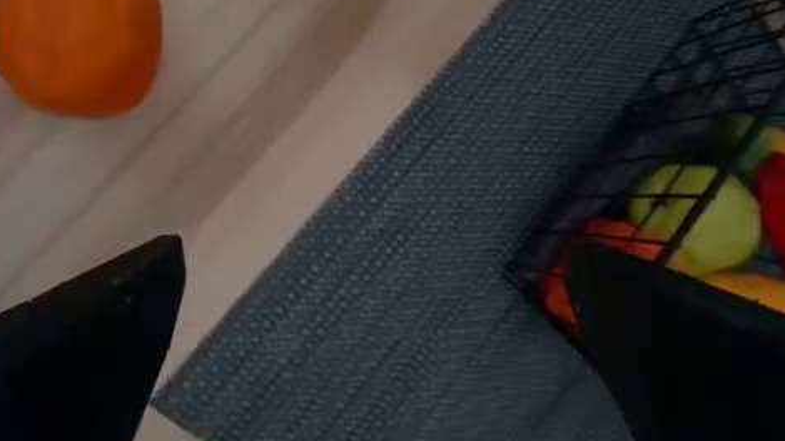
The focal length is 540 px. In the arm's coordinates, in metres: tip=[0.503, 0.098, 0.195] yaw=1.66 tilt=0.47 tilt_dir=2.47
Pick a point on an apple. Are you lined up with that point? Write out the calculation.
Apple: at (722, 241)
Where the gripper would land: (234, 204)
Offset right in the picture: about 0.284 m
Offset up in the picture: about -0.026 m
Picture right, in the arm's axes = (cos(yaw), sin(yaw)) = (cos(1.66), sin(1.66)) = (-0.089, 0.996)
Picture up, in the arm's axes = (-sin(yaw), cos(yaw)) = (-0.996, -0.089)
Move = offset right * picture right + offset up * picture up = 0.284 * (-0.089, 0.996) + (-0.026) * (-0.996, -0.089) = (0.001, 0.285) m
Goal = tip + move = (0.503, 0.098) + (0.001, 0.285) = (0.504, 0.383) m
Length of the move = sqrt(0.001^2 + 0.285^2) = 0.285 m
Lined up (within 0.02 m)? 0.285 >= 0.02, so no
